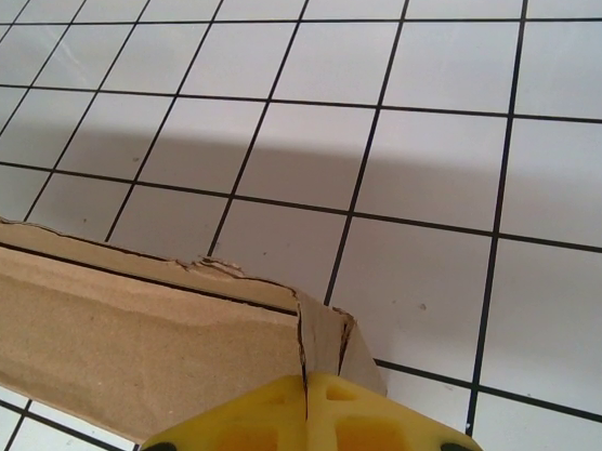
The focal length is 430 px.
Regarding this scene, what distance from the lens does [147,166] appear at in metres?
0.387

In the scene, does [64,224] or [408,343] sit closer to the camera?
[408,343]

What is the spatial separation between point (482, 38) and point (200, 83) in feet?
0.840

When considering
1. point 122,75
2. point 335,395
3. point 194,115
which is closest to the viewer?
point 335,395

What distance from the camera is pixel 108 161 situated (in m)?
0.402

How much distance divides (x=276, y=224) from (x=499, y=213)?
0.158m

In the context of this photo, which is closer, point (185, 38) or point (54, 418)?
point (54, 418)

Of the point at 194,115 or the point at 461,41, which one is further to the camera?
the point at 194,115

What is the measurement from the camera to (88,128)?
16.95 inches

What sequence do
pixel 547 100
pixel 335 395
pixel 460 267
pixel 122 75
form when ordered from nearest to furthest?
pixel 335 395 < pixel 460 267 < pixel 547 100 < pixel 122 75

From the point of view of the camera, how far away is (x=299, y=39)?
0.414 m

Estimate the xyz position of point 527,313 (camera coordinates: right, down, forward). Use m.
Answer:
(0.138, 0.053, 0.258)

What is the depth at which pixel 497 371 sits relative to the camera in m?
0.247

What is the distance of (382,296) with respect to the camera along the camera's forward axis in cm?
28.3

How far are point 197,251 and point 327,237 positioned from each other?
0.338 ft

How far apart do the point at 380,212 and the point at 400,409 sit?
24.7 cm

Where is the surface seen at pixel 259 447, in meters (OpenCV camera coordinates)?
(-0.007, 0.037, 0.070)

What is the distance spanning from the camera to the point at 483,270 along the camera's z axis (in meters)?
0.276

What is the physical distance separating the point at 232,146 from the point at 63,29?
0.322m

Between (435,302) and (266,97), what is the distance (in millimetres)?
233

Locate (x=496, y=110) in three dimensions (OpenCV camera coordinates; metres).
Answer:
(0.148, -0.087, 0.327)

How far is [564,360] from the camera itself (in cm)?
24.2

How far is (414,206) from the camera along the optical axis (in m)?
0.308
